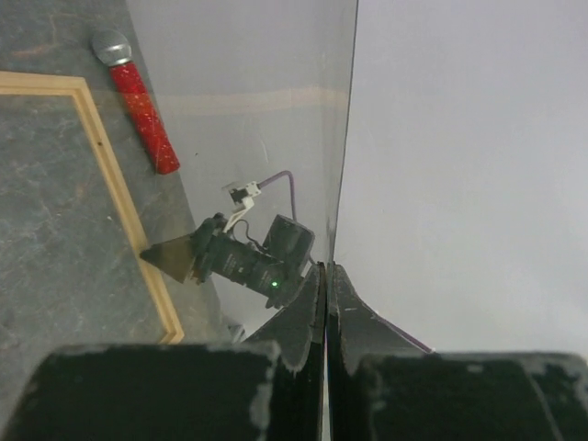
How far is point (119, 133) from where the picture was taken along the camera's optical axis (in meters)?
0.645

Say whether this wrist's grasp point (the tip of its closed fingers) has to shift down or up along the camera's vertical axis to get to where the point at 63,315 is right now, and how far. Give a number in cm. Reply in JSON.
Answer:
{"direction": "down", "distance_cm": 8.9}

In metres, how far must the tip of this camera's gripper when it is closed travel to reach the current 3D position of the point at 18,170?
0.448

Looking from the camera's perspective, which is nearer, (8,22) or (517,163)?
(8,22)

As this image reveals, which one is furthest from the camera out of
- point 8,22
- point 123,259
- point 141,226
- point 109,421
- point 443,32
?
point 443,32

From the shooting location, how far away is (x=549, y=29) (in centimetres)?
66.2

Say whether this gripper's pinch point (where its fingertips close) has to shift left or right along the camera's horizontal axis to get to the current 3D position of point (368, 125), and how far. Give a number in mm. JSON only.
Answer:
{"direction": "right", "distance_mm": 133}

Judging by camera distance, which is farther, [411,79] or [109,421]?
[411,79]

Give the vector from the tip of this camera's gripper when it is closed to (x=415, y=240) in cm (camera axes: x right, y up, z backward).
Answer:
(24.0, -2.2, -65.5)

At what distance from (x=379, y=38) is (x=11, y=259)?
644 millimetres

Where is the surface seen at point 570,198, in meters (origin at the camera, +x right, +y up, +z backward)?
(0.545, 0.043, -0.732)

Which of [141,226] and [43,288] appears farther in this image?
[141,226]

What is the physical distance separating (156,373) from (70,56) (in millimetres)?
661

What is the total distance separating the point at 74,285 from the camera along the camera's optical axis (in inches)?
19.72

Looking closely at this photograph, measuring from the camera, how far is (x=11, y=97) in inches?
18.67

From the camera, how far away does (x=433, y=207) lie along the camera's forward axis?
2.557 feet

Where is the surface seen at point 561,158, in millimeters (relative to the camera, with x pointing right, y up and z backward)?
(514, 120, -714)

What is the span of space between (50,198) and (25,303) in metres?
0.126

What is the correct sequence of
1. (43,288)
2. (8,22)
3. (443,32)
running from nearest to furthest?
(43,288) → (8,22) → (443,32)

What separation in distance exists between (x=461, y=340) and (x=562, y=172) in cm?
41.0

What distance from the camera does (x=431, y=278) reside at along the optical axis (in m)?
0.820

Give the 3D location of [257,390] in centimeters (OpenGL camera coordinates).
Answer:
(-0.3, -1.4, -3.3)

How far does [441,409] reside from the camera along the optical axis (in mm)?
29

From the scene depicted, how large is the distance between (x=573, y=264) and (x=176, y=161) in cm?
81.2

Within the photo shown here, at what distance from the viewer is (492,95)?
2.316 feet

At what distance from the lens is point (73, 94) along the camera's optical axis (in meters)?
0.563

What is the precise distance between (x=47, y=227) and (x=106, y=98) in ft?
0.799
